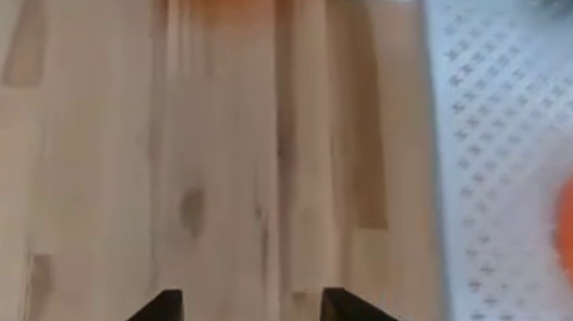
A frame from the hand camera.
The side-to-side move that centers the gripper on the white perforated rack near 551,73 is 18.7cm right.
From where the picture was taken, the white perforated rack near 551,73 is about 31.1cm away.
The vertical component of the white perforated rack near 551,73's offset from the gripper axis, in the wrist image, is 2.3cm up.
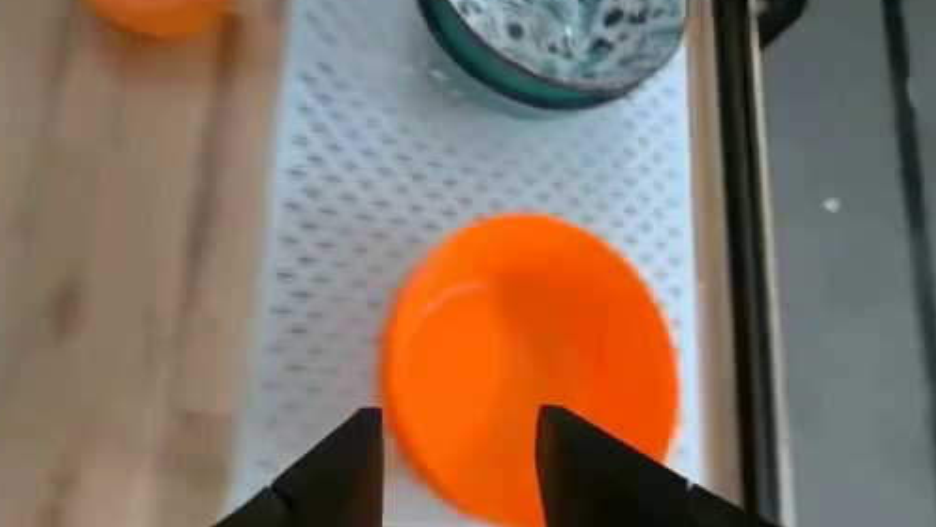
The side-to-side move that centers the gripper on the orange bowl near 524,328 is 4.1cm right.
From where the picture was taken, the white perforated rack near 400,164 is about 28.7cm away.
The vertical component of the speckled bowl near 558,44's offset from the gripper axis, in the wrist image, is 8.0cm up.
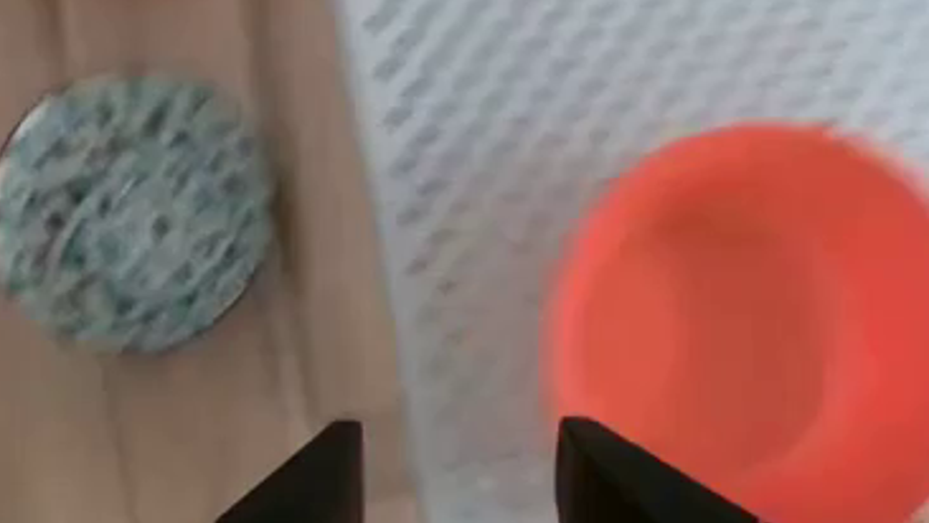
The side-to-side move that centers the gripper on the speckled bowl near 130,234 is 13.6cm left.
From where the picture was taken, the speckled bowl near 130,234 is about 39.7cm away.
